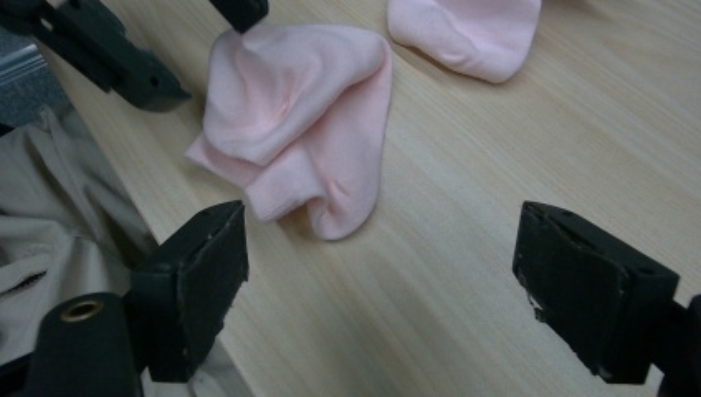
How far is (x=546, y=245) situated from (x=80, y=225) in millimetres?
247

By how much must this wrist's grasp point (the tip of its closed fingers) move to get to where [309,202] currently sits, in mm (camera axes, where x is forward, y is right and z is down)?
(28, -24, -7)

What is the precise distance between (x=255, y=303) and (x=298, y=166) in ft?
0.182

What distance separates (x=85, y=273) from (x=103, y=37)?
129 mm

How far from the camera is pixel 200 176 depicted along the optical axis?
0.529ft

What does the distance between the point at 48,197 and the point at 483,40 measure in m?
0.263

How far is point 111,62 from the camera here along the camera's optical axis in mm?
110

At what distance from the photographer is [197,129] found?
0.171 metres

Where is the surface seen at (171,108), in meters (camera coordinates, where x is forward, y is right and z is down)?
(0.127, -0.063, -0.032)

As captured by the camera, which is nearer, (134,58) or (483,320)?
(134,58)

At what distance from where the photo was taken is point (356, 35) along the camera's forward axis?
0.165 meters

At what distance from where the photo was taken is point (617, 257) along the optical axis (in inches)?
2.65

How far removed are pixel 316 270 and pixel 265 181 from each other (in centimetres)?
4.1

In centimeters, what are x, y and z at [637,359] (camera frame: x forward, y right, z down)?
(6.7, 5.4, 3.0)

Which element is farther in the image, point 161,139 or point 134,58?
point 161,139

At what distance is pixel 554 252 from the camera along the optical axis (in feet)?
0.265

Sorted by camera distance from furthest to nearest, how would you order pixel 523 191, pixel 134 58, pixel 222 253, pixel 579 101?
pixel 579 101 > pixel 523 191 > pixel 134 58 > pixel 222 253

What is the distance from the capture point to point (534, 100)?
0.177 m

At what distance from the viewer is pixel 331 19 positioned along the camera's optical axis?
20.3 cm

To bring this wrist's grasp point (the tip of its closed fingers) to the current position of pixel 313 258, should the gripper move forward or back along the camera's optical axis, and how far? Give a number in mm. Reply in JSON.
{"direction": "forward", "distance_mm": 32}

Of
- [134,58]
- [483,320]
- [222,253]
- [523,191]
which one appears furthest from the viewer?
[523,191]

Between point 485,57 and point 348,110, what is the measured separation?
7.1 centimetres

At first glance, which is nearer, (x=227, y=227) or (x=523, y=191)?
(x=227, y=227)

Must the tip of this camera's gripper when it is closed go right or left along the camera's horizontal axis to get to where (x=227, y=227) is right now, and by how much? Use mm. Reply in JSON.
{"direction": "left", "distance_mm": 34}

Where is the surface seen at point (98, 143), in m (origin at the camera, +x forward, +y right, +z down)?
(0.169, -0.119, -0.027)

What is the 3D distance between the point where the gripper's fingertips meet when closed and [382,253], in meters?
0.036

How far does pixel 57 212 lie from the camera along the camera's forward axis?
212 millimetres
